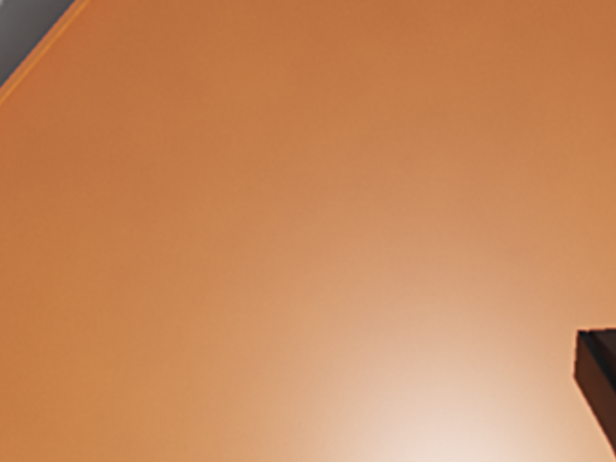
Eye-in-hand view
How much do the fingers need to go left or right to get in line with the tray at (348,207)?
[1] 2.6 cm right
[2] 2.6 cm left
1

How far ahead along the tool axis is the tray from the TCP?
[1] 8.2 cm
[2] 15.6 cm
2

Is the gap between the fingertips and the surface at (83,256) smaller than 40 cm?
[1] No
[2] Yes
2

